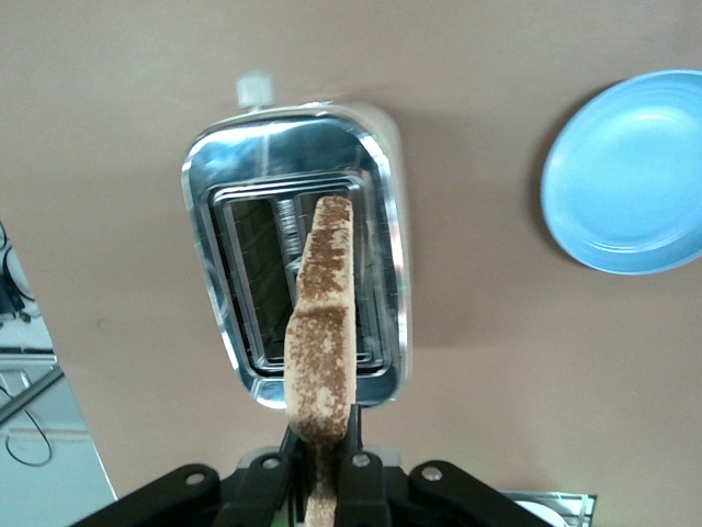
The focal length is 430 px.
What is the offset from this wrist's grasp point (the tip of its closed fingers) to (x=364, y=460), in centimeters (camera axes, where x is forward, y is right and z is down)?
(-4.7, 1.3, -0.9)

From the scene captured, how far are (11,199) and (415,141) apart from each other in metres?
0.504

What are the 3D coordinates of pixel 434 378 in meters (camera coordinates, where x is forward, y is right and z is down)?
(0.560, 0.106, 0.145)

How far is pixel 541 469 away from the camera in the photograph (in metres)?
0.600

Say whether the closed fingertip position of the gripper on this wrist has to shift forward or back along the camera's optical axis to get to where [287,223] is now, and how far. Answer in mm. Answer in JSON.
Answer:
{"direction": "forward", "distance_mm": 141}

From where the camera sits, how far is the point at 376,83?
0.431 meters

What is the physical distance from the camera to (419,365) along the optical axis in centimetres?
55.6

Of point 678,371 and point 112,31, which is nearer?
point 112,31

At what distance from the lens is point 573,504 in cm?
61.9

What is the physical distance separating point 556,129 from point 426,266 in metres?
0.197

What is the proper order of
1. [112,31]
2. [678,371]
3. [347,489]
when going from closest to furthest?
1. [347,489]
2. [112,31]
3. [678,371]

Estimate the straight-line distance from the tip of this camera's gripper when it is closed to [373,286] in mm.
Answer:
165

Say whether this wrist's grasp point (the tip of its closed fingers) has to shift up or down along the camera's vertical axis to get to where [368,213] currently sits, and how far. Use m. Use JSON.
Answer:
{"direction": "up", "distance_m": 0.100}

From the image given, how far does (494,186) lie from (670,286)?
0.766 ft

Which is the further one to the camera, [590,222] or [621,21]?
[590,222]

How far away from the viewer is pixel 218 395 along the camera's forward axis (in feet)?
2.014

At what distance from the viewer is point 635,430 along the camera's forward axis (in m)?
0.554

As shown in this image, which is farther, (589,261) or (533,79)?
(589,261)

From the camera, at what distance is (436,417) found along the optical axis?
0.586 metres

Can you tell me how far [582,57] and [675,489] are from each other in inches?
22.94

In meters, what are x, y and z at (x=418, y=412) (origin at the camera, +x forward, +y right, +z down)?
(0.586, 0.088, 0.199)

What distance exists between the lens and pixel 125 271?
1.807ft

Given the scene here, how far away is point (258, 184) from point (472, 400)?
42.3cm

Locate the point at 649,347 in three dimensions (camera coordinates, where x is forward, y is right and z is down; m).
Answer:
(0.506, 0.355, 0.095)

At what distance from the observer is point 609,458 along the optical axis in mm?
577

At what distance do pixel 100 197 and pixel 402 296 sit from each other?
1.343 ft

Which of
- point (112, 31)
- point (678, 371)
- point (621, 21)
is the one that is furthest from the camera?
point (678, 371)
